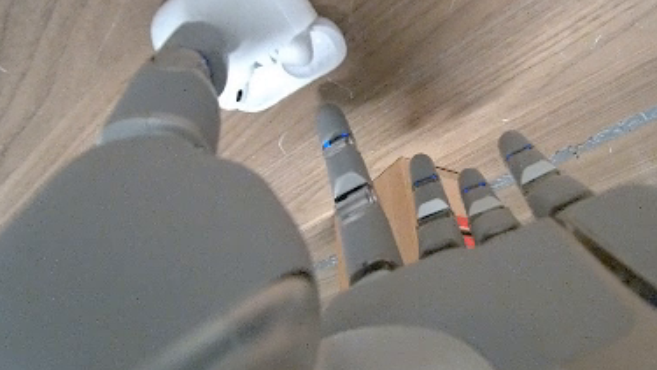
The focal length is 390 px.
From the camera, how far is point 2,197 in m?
0.259

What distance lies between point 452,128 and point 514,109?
0.125ft

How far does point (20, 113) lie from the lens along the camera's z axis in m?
0.200

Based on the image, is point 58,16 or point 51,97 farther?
point 51,97

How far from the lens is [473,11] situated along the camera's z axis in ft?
0.516

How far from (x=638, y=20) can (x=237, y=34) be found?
18.4 centimetres

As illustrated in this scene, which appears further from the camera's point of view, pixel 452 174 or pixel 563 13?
pixel 452 174

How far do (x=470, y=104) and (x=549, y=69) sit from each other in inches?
1.77

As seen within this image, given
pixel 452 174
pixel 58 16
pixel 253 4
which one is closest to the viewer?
pixel 253 4

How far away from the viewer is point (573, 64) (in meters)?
0.187

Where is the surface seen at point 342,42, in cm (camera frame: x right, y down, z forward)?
(0.6, -5.2, 15.3)

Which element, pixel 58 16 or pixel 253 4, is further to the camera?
pixel 58 16

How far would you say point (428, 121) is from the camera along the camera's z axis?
0.732 ft

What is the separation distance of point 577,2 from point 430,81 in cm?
7.5

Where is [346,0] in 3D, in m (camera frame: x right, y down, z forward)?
(0.008, -0.068, 0.153)

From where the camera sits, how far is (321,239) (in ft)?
1.179

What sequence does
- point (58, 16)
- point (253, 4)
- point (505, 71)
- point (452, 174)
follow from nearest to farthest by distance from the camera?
point (253, 4), point (58, 16), point (505, 71), point (452, 174)

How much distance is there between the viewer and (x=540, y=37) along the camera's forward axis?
0.171 m

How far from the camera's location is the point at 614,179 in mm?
310

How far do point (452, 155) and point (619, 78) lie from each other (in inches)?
4.24

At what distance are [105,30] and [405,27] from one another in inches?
4.62

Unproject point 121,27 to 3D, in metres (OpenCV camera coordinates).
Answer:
(-0.077, -0.056, 0.162)

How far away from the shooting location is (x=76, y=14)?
0.514ft
